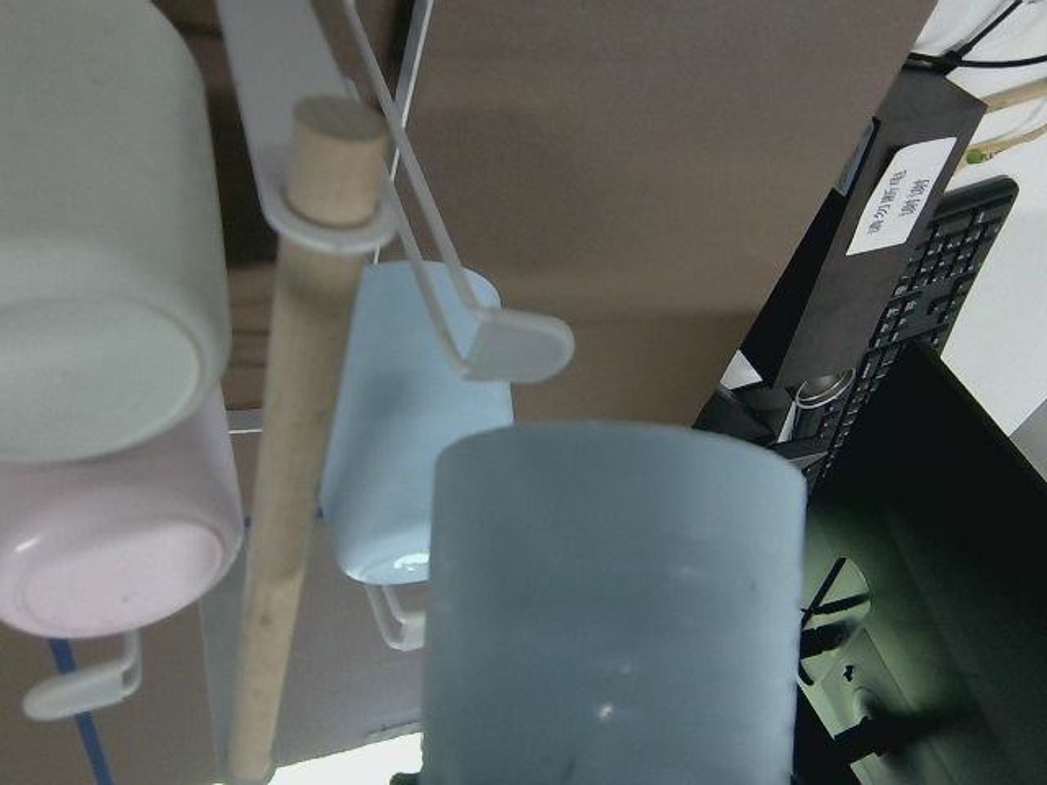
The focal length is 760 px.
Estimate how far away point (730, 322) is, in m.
0.456
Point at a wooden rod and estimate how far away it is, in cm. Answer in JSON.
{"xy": [336, 172], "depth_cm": 10.7}
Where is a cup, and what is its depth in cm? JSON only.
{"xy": [612, 633], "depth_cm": 9.2}
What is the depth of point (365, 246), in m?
0.114
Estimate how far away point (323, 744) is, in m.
0.704
